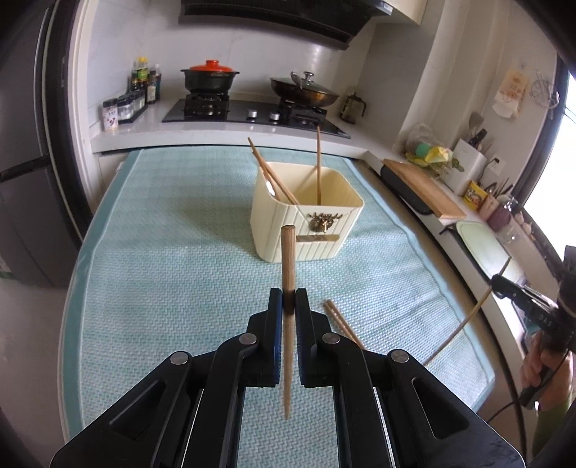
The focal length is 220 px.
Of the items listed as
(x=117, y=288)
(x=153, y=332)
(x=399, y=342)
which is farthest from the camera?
(x=399, y=342)

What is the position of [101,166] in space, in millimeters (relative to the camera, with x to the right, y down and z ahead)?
(-647, -251, 548)

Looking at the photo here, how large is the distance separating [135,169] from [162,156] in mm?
97

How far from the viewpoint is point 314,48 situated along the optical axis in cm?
90.3

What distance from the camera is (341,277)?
1.319 feet

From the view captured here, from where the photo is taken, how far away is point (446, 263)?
0.52m

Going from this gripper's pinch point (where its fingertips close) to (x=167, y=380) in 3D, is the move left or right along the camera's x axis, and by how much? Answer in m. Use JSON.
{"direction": "left", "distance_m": 0.035}

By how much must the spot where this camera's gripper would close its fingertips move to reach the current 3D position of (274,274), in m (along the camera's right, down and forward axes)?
(-0.020, 0.026, 0.240)

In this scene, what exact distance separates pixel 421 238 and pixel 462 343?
0.33 metres

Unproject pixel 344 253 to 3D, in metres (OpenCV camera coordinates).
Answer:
(0.121, 0.030, 0.451)

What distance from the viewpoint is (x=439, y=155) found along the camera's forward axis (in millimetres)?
762

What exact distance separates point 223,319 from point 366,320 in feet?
0.77

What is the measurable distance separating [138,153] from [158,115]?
251 mm

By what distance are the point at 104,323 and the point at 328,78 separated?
1.46 meters

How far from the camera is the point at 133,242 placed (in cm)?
33.4

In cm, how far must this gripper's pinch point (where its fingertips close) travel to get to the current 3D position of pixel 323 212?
21.4

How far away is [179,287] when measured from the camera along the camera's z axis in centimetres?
30.8

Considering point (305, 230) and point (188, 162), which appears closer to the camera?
point (305, 230)

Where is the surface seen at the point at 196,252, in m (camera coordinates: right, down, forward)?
(-0.152, 0.024, 0.356)

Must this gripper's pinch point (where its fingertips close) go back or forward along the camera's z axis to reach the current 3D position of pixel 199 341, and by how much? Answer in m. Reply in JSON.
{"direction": "forward", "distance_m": 0.129}

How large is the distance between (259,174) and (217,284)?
19.2 centimetres

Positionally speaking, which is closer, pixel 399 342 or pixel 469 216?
pixel 399 342

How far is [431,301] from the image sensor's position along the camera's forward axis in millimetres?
400

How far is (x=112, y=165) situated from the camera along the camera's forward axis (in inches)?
22.14

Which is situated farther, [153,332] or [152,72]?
[152,72]

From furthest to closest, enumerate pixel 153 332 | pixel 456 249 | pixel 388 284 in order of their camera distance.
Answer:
pixel 456 249 > pixel 388 284 > pixel 153 332

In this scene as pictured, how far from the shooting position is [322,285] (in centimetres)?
37.3
